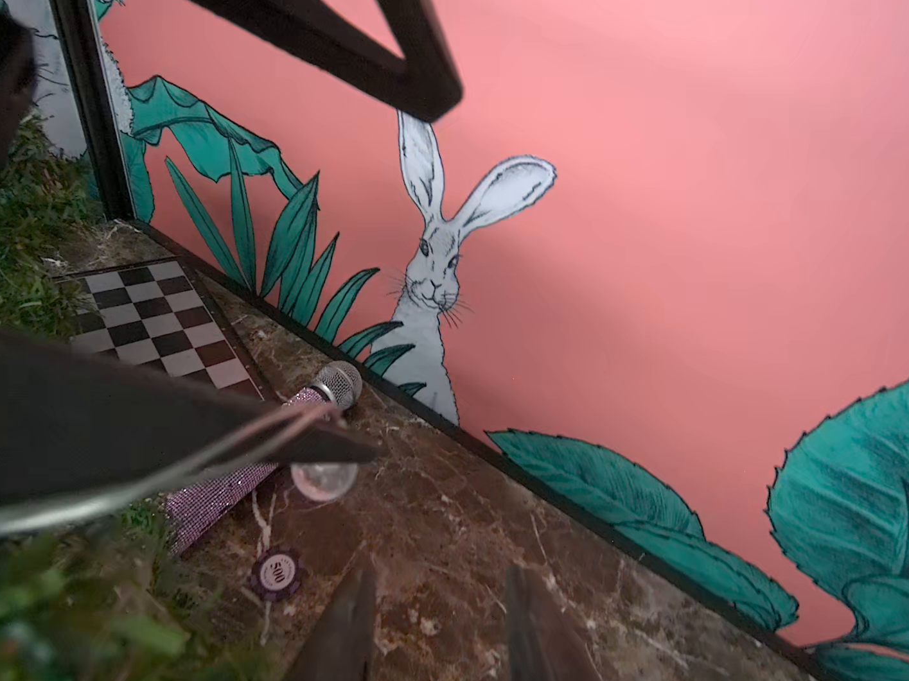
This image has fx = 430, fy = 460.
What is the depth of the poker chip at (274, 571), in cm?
34.2
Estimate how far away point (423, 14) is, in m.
0.093
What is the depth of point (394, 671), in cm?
31.9
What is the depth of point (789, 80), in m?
0.271
